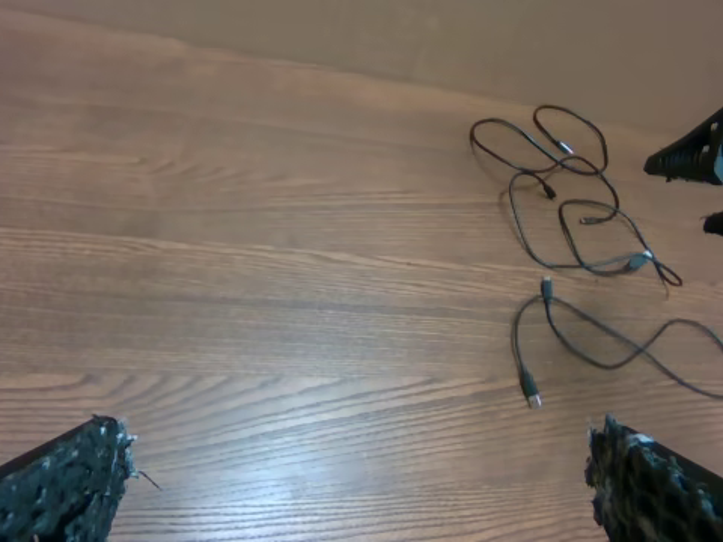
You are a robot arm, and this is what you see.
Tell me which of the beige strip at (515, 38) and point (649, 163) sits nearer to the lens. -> point (649, 163)
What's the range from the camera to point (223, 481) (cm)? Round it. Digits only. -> 45
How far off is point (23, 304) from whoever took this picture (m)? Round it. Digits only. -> 0.48
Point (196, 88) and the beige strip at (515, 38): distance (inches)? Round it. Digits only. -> 20
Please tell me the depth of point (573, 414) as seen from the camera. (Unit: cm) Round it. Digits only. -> 59
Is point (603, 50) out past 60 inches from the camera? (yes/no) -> no
